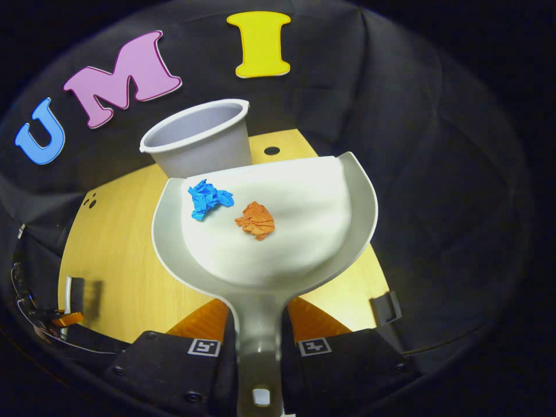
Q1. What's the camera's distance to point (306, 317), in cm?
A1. Point (306, 317) sits about 9.2 centimeters away.

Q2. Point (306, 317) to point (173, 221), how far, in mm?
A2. 152 millimeters or so.

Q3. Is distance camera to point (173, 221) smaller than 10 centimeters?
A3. no

